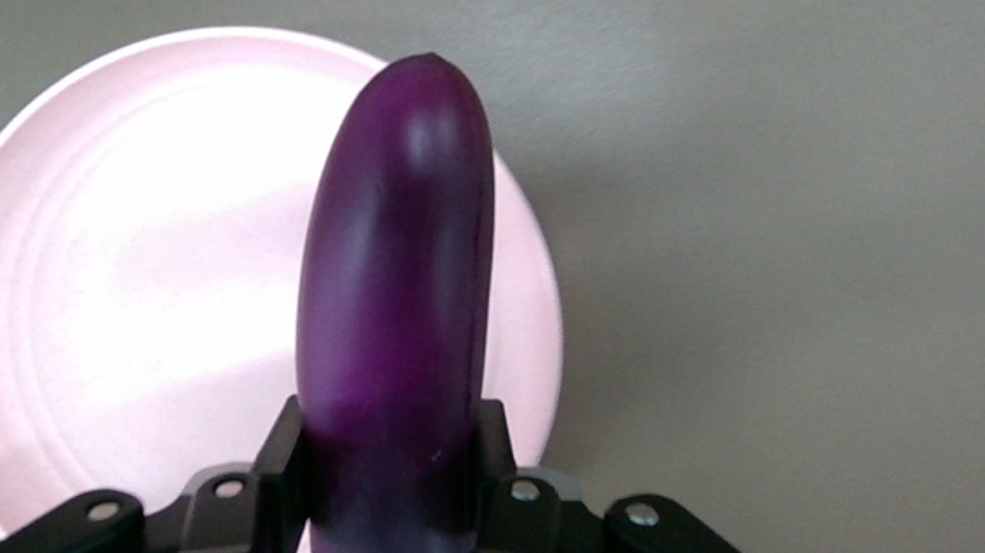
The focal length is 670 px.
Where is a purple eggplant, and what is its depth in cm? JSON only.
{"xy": [397, 259], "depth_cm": 12.3}
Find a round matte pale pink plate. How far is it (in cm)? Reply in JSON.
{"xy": [115, 273], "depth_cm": 22.4}
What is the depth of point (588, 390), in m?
0.230
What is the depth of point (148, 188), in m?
0.222
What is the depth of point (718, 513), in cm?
22.9
